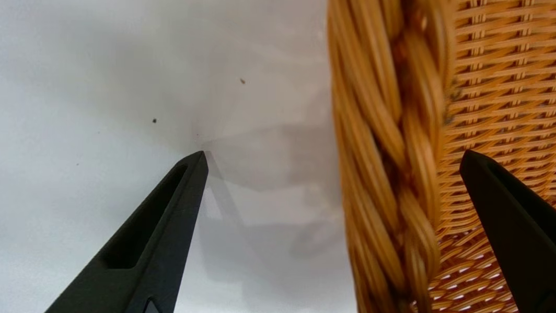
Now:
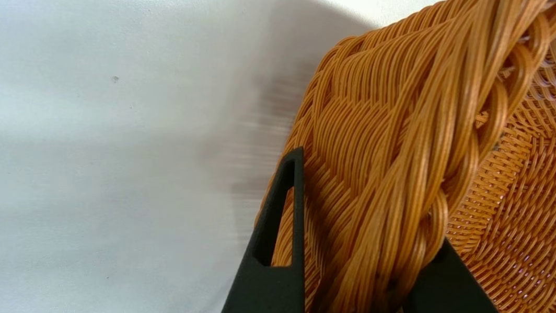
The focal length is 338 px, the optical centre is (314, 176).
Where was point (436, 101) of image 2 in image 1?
moved
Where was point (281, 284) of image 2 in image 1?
on the gripper
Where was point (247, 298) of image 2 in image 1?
on the gripper
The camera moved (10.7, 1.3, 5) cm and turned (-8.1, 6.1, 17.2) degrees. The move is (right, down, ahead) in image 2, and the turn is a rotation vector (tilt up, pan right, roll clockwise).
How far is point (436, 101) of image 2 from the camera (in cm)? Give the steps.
Same point in image 1: it moved, so can't triangulate
Depth ≈ 6.5 cm
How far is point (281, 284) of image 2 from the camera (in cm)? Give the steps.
Same point in image 1: it moves with the camera, so can't triangulate
Depth ≈ 7.5 cm
